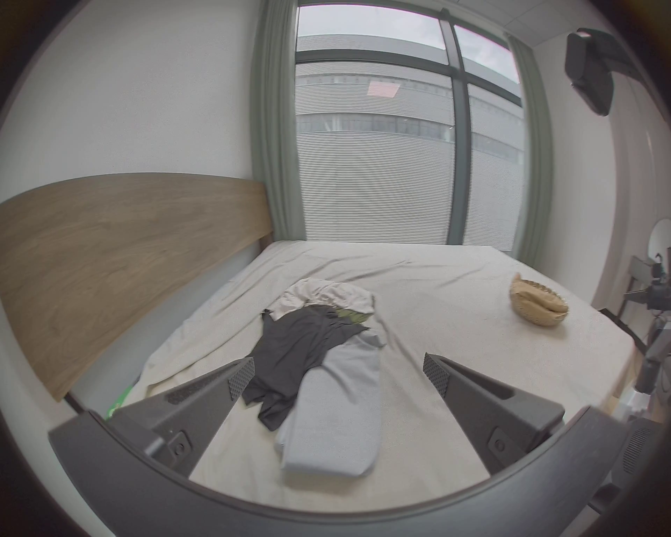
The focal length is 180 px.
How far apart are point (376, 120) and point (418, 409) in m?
1.743

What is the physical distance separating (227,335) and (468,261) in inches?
52.04

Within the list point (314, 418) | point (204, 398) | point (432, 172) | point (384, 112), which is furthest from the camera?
point (432, 172)

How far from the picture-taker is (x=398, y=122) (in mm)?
1187

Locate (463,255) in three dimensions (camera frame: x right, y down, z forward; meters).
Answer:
(0.913, -0.095, 1.117)

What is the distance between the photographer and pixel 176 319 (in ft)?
1.596

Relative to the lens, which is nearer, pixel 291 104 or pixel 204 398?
pixel 204 398

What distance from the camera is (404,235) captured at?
152.9 cm

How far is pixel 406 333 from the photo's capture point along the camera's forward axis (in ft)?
1.597

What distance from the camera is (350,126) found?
48.06 inches

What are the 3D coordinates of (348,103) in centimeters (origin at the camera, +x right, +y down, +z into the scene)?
(11.3, -133.5, 114.3)

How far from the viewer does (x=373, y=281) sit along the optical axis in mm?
775

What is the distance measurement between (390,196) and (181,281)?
4.917ft

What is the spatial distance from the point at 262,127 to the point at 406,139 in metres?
1.131

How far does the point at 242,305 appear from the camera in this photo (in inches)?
23.69

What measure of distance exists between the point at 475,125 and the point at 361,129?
3.413 feet

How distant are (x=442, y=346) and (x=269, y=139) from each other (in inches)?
60.21

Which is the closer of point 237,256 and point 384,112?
point 237,256

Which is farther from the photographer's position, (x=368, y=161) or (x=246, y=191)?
(x=368, y=161)

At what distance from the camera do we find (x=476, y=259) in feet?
3.392

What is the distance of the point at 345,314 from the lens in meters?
0.552

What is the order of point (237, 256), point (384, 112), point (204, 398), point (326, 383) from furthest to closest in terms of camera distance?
point (384, 112) → point (237, 256) → point (326, 383) → point (204, 398)

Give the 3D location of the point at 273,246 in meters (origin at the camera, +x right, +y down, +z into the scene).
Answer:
(-0.445, -0.163, 1.276)
